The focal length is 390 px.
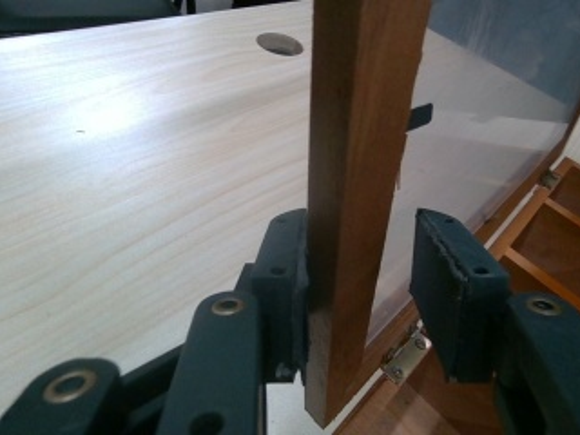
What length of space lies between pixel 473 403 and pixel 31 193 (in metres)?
0.250

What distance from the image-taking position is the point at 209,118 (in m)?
0.303

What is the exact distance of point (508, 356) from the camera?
0.214 feet

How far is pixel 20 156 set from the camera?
0.246 m

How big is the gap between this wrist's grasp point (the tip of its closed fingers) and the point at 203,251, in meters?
0.130

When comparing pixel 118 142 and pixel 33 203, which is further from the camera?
pixel 118 142

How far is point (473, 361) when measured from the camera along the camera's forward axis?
74mm

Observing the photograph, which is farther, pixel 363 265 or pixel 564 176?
pixel 564 176

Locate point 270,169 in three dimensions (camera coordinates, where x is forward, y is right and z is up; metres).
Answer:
(0.278, -0.013, 0.034)

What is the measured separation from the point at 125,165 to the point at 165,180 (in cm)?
2.7

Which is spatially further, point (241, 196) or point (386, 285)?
point (241, 196)

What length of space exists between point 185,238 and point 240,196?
4.6 cm

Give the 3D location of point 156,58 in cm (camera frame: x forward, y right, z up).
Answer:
(34.6, -11.4, 13.7)

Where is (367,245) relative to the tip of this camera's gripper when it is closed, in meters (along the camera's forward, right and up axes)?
(-0.031, -0.004, 0.001)

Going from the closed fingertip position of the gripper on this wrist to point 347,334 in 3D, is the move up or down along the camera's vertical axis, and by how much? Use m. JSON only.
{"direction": "down", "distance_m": 0.021}

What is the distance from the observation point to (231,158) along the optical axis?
27.8 cm

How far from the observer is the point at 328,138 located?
0.064m

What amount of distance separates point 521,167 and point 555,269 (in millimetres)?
67

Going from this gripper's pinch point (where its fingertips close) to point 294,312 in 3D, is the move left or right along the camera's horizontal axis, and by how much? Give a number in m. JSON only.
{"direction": "left", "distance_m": 0.019}

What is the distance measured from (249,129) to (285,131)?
0.028 meters

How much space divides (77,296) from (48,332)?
20 millimetres

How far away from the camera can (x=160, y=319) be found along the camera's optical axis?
0.631 feet

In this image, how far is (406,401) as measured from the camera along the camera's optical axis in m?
0.181

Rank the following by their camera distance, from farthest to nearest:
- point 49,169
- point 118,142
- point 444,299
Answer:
1. point 118,142
2. point 49,169
3. point 444,299

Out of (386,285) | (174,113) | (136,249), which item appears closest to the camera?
(386,285)

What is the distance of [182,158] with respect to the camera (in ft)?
0.884

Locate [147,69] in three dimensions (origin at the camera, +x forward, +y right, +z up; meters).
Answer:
(0.333, -0.117, 0.122)
